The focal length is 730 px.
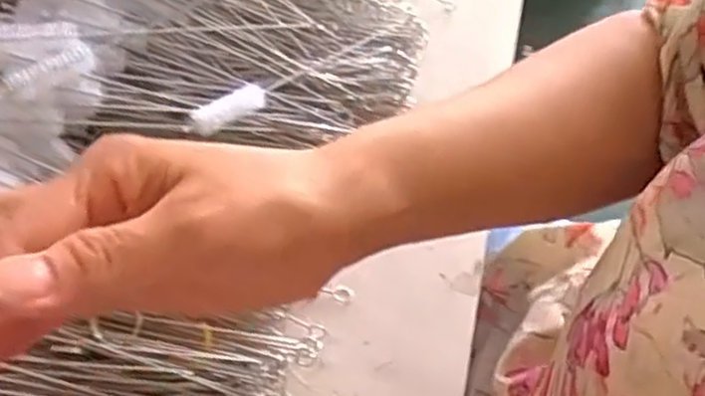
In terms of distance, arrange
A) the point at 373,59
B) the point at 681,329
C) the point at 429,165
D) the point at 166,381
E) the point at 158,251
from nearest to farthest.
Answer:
the point at 158,251, the point at 681,329, the point at 429,165, the point at 166,381, the point at 373,59

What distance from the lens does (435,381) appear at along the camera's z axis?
39.9cm

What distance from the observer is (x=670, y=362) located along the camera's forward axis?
223 millimetres

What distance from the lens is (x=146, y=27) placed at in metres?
0.422

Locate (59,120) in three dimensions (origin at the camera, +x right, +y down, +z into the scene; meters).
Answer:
(-0.156, -0.041, 0.386)

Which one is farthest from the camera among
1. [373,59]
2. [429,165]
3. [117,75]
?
[373,59]

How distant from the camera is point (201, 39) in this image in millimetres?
433

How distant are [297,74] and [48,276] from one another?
11.30 inches

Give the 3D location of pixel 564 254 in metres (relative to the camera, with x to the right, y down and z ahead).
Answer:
(0.125, 0.033, 0.431)

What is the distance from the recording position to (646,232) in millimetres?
254

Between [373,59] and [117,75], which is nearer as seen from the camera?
[117,75]

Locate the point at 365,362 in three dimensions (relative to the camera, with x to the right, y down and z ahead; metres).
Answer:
(0.007, 0.091, 0.401)

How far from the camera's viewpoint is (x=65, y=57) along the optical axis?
15.39 inches

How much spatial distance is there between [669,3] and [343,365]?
9.60 inches

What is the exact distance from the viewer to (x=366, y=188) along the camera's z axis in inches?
9.74

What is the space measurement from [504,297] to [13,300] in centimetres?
33.6

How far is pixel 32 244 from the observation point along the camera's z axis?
20.4cm

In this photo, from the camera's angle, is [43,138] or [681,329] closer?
[681,329]

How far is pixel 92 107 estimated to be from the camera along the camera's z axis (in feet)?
1.293

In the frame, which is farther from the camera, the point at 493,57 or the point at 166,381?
the point at 493,57

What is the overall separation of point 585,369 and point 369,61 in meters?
0.283

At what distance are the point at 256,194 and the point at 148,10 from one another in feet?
0.805

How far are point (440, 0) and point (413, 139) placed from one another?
295 mm
